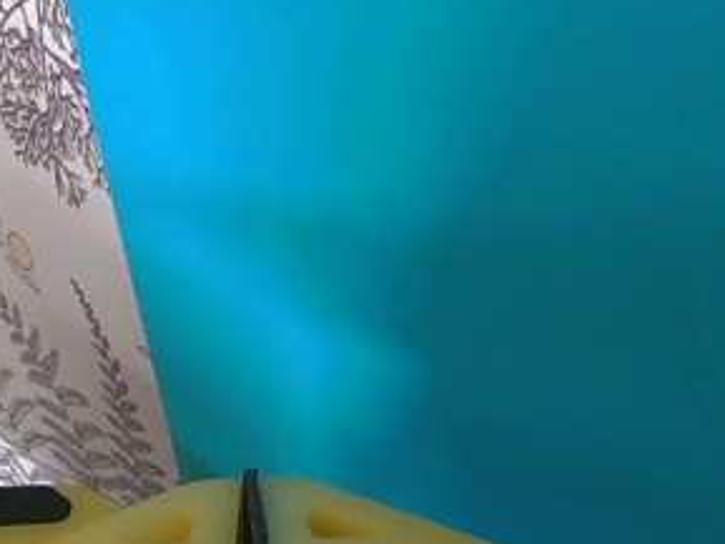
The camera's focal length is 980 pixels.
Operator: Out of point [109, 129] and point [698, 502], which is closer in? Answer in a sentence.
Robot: Looking at point [109, 129] and point [698, 502], the camera sits closer to point [698, 502].
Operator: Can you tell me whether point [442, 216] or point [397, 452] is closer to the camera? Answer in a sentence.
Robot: Depth-wise, of point [442, 216] and point [397, 452], the nearer is point [442, 216].
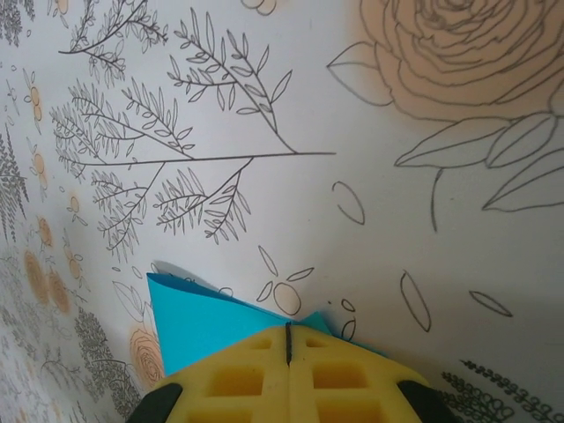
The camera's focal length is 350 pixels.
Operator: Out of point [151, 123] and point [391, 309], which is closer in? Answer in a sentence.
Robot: Looking at point [151, 123] and point [391, 309], the camera sits closer to point [391, 309].
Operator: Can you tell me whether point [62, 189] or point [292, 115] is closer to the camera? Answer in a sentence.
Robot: Depth-wise, of point [62, 189] and point [292, 115], the nearer is point [292, 115].
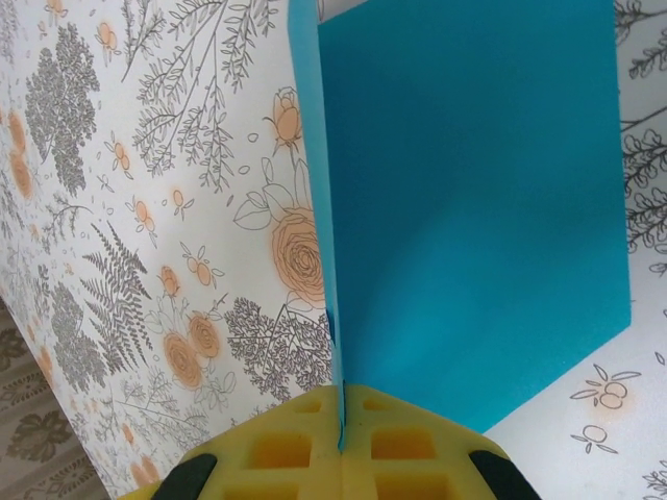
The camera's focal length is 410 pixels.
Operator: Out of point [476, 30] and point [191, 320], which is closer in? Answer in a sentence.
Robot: Looking at point [476, 30] and point [191, 320], the camera sits closer to point [476, 30].
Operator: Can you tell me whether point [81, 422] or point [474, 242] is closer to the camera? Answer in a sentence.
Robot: Depth-wise, of point [81, 422] and point [474, 242], the nearer is point [474, 242].
